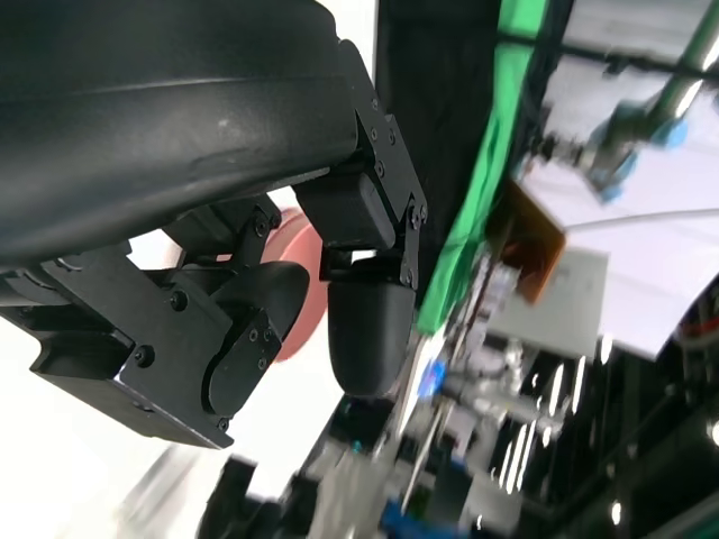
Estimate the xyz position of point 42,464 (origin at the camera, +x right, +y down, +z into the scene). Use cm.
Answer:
(-19.7, 11.9, 26.8)

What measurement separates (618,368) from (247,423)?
5522 millimetres

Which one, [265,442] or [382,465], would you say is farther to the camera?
[382,465]

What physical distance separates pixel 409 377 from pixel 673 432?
3.44 m

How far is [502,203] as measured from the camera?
1.27 m

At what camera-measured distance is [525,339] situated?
1.46 m

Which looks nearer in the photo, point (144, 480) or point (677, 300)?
point (144, 480)

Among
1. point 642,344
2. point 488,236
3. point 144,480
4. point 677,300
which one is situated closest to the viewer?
point 144,480

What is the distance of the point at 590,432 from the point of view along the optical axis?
197.88 inches

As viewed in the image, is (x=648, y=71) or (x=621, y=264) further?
(x=621, y=264)

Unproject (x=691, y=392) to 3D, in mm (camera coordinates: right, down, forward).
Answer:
(2694, 1017, 3645)

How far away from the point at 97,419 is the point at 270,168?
0.30 meters

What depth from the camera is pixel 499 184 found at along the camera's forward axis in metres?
1.20

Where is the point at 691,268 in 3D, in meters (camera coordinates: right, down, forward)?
(1.521, -0.004, 2.059)

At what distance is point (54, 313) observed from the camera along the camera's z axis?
76 millimetres

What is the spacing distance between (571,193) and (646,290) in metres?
0.67

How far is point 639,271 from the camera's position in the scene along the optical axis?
2181 mm

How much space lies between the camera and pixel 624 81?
168.6 cm

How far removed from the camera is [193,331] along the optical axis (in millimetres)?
90

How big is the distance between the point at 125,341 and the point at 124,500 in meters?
0.36

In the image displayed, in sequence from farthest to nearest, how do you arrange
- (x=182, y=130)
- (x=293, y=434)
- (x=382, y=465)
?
(x=382, y=465), (x=293, y=434), (x=182, y=130)

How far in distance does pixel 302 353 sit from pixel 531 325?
1089mm

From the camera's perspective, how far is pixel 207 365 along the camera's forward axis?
9.3cm
